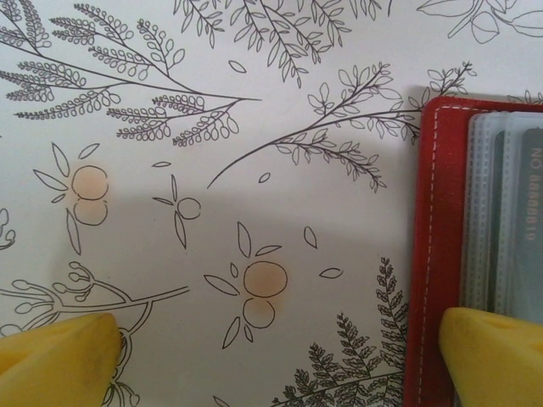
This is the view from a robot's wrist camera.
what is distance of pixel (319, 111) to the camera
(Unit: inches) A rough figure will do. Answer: roughly 4 in
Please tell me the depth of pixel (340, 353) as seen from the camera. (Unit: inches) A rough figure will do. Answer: roughly 4 in
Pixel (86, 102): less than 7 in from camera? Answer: yes
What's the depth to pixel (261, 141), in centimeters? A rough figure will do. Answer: roughly 10 cm
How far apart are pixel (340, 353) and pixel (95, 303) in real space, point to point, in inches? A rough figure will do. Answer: roughly 3 in
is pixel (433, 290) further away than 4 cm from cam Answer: yes
